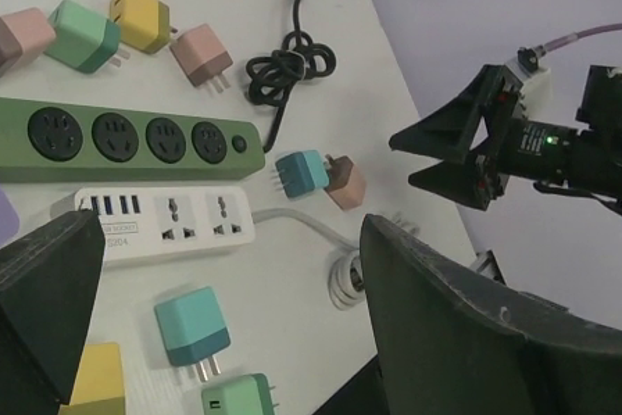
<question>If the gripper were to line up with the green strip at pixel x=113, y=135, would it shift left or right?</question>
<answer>Hmm, left.</answer>
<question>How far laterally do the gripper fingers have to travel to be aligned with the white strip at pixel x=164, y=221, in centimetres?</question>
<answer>That's 5.4 cm left.</answer>
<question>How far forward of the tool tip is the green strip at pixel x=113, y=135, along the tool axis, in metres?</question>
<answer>Approx. 0.166 m.</answer>
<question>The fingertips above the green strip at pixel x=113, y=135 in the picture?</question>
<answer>No.</answer>
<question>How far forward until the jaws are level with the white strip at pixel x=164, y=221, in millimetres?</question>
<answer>124 mm.</answer>
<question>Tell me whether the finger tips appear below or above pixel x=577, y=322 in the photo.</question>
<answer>The finger tips appear above pixel x=577, y=322 in the photo.</answer>
